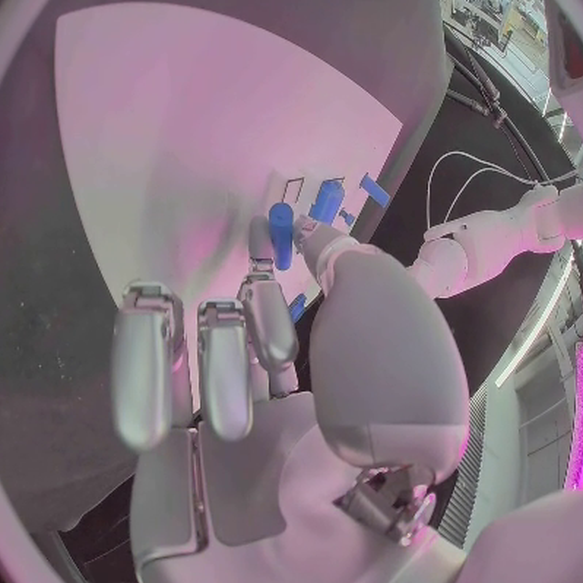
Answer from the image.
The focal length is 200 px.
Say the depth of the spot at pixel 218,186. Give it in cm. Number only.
9.7

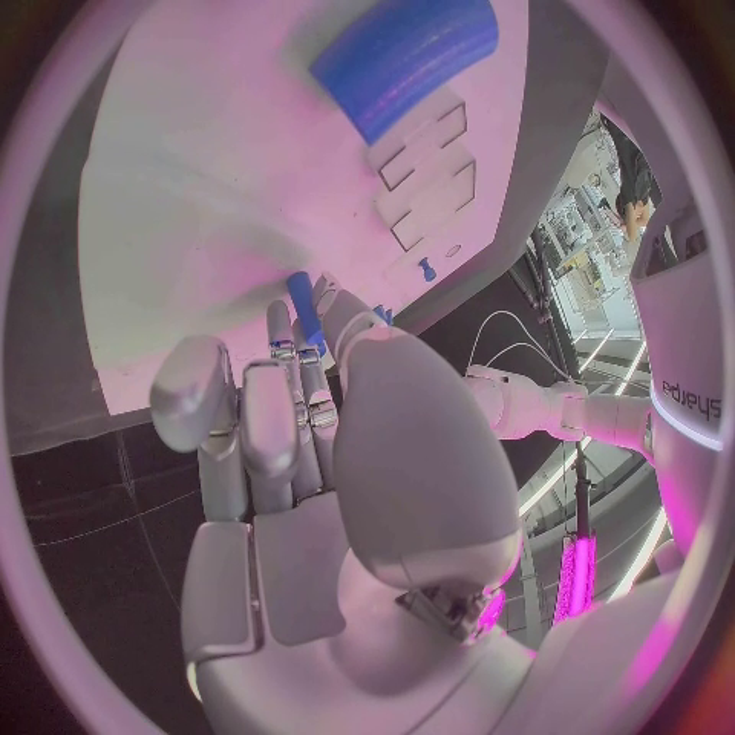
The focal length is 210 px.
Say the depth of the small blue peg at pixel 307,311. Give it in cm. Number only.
12.8

